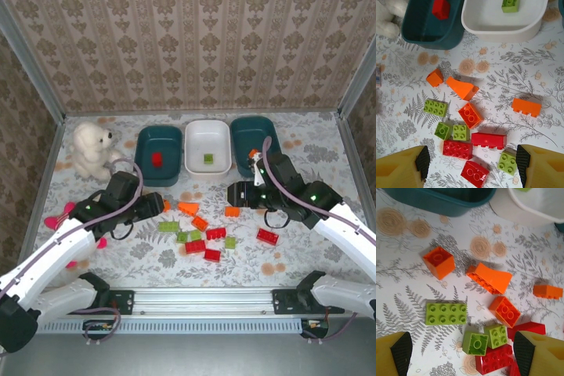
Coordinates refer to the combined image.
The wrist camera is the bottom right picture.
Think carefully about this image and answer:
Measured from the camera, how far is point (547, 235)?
1.188 feet

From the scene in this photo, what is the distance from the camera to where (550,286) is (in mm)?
309

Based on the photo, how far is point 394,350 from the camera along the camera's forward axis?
70 millimetres

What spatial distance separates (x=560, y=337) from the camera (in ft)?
1.198

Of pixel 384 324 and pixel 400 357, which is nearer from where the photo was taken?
pixel 400 357

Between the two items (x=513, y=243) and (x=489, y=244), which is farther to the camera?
(x=513, y=243)

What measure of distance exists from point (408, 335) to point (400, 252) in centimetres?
15.9

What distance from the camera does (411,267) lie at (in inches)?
8.71

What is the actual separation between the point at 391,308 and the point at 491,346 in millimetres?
165

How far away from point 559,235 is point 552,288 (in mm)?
151

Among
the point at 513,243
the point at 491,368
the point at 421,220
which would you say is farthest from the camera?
the point at 513,243

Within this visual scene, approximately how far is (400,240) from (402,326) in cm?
12.1

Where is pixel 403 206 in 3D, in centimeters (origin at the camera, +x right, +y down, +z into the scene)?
(-9.7, -11.0, 22.0)

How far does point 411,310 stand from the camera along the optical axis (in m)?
0.218

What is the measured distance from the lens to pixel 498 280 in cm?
25.3

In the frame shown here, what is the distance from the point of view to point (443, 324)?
9.42 inches

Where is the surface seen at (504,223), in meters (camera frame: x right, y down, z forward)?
(0.067, -0.113, 0.306)
